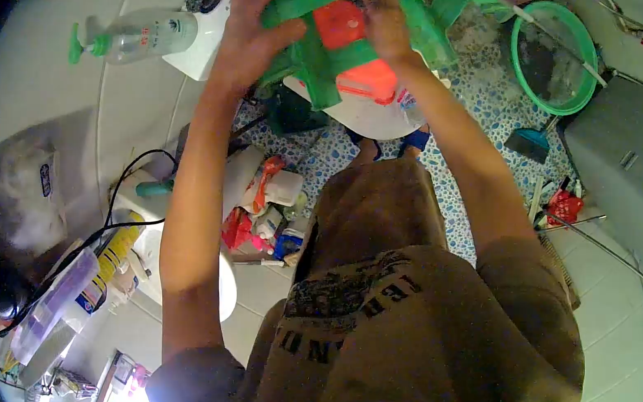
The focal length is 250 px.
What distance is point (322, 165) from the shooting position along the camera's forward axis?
1.283 meters

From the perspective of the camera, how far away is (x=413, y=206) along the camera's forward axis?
22.95 inches

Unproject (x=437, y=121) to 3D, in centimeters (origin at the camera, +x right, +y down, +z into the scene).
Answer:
(15.5, -11.1, 30.6)

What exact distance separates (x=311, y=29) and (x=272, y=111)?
784 mm

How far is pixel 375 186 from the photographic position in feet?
2.181

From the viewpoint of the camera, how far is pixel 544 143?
0.931 metres

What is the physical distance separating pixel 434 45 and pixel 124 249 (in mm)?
893

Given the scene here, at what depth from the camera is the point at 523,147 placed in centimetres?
97.8

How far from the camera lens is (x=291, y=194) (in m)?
1.221

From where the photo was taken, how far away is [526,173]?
1.057 m

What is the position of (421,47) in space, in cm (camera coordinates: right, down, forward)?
(17.4, -28.4, 37.4)

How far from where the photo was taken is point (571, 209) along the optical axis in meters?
0.967

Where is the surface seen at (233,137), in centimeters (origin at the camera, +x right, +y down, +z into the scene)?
(-44.7, -32.1, 120.6)

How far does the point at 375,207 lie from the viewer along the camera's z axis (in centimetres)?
60.0

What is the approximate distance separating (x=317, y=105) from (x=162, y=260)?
347mm
